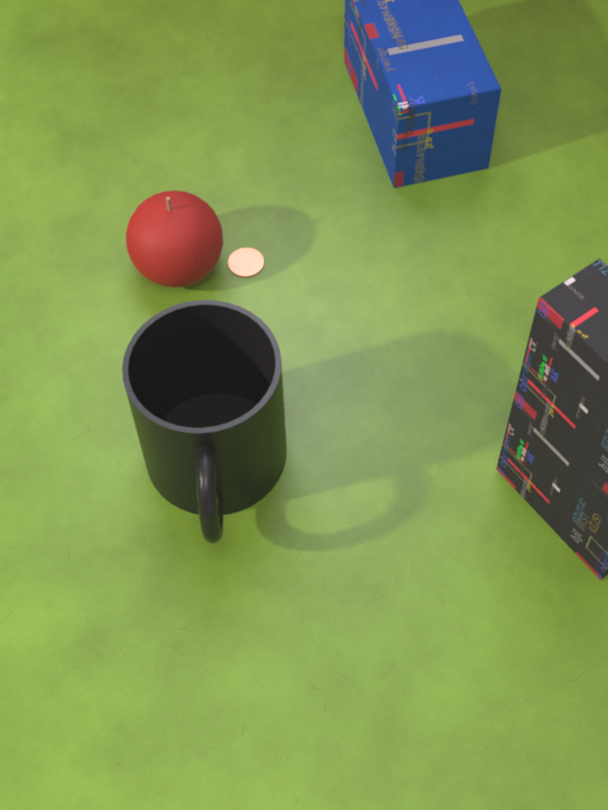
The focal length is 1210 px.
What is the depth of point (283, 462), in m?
0.697
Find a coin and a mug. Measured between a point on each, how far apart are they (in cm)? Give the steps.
Coin: pixel (245, 263), depth ≈ 77.9 cm
Mug: pixel (204, 388), depth ≈ 71.9 cm
Gap in the image plane ≈ 8.5 cm
Depth gap = 77.9 - 71.9 = 6.0 cm
Distance = √(gap in the image plane² + depth gap²) = √(8.5² + 6.0²) = 10.4 cm
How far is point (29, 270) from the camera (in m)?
0.782
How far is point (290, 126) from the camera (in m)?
0.844
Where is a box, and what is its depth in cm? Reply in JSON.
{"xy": [422, 86], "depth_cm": 75.9}
